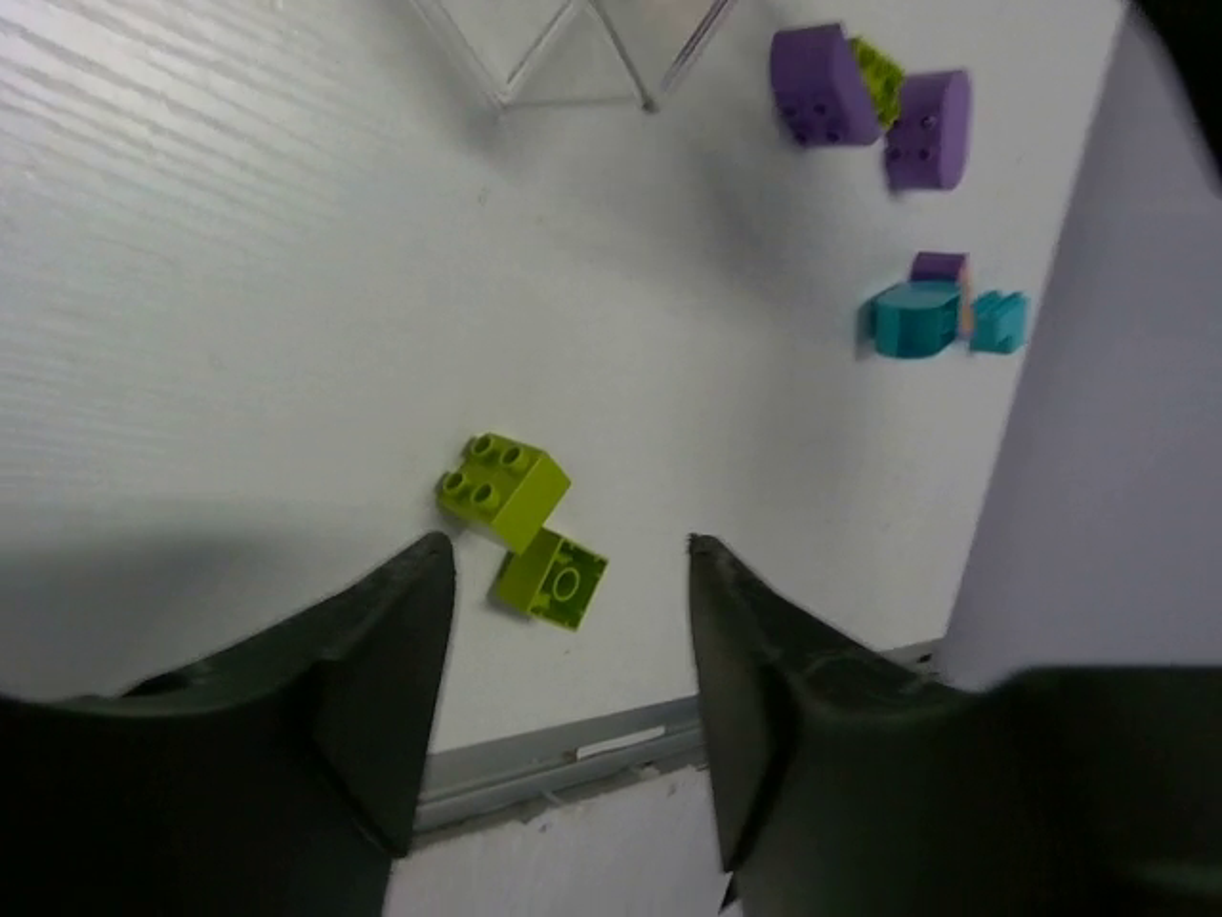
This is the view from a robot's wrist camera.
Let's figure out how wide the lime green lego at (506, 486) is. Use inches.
1.4in.
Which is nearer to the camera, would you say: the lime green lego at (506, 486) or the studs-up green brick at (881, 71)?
The lime green lego.
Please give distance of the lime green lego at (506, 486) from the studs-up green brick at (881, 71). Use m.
0.282m.
